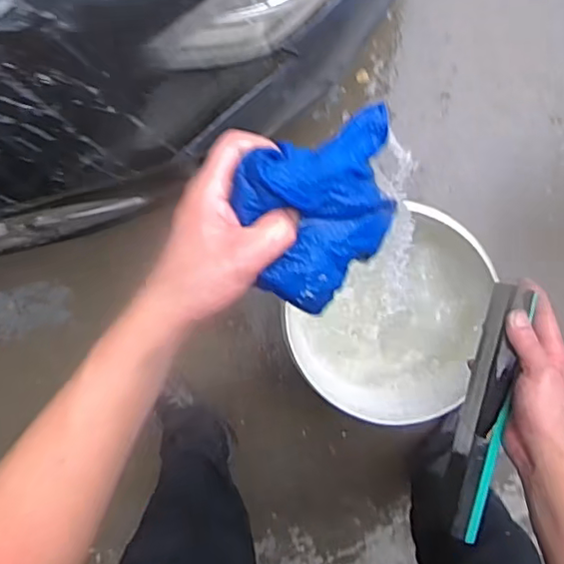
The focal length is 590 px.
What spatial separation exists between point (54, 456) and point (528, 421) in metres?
0.373

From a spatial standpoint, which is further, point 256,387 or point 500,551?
point 256,387

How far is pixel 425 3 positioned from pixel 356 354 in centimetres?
72.6

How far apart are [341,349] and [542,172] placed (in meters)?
0.570

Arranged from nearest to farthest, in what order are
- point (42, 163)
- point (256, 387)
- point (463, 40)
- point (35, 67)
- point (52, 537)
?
1. point (52, 537)
2. point (35, 67)
3. point (42, 163)
4. point (463, 40)
5. point (256, 387)

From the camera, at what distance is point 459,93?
1.173 meters

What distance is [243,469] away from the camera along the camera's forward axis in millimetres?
1308

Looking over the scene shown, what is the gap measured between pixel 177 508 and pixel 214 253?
0.572m

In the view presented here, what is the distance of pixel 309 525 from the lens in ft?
4.332

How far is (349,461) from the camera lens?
4.239 ft

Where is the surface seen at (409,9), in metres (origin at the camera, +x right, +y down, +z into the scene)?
(0.267, -0.569, 1.159)

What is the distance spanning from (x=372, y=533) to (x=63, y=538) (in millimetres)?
1045

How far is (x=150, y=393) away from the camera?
15.36 inches

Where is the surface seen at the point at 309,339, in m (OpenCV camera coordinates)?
(0.045, 0.087, 0.981)

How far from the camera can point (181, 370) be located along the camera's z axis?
125.8 cm

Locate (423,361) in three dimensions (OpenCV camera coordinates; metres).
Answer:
(0.232, 0.124, 0.998)

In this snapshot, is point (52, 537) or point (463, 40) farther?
point (463, 40)

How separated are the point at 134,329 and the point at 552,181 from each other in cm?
104.5

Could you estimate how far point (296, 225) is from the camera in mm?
385

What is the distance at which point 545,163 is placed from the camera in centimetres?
116.5

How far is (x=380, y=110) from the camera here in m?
0.425

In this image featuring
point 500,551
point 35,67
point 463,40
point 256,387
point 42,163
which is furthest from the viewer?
point 256,387

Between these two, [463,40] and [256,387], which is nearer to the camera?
[463,40]
